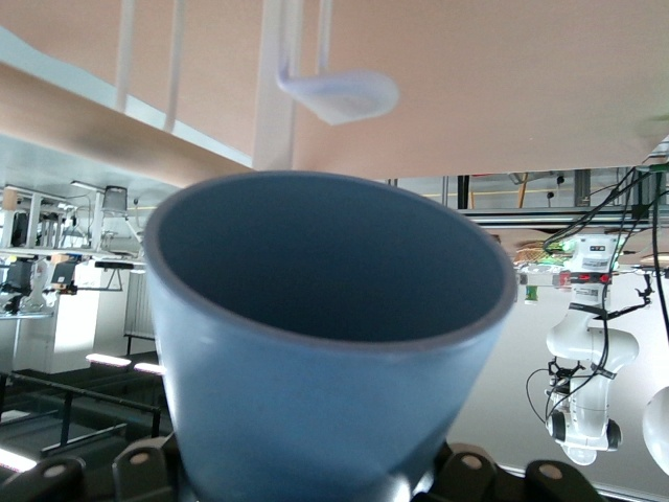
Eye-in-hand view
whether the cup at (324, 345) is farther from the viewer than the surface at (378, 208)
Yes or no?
No.
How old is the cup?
Can't tell from the photo.
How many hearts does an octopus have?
Three.
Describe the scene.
A blue cup fills the middle of the view, with dark gripper fingers at the bottom edge. The view looks upside down, with a tan surface and a white rack-like object at the top. Behind are a white robot arm with black cables on the right and a lab-like room with ceiling lights on the left.
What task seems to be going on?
A gripper appears to be holding a cup, perhaps to move it or set it down.
